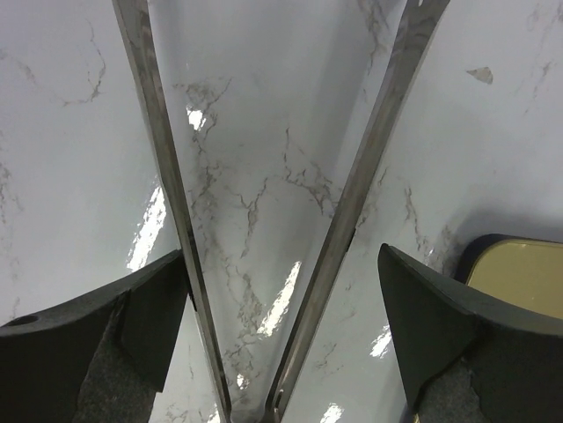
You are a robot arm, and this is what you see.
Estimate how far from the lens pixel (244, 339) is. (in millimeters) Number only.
171

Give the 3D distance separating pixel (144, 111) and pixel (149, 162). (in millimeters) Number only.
20

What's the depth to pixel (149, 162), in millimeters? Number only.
139

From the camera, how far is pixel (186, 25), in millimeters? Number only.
124

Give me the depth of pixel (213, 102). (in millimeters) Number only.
134

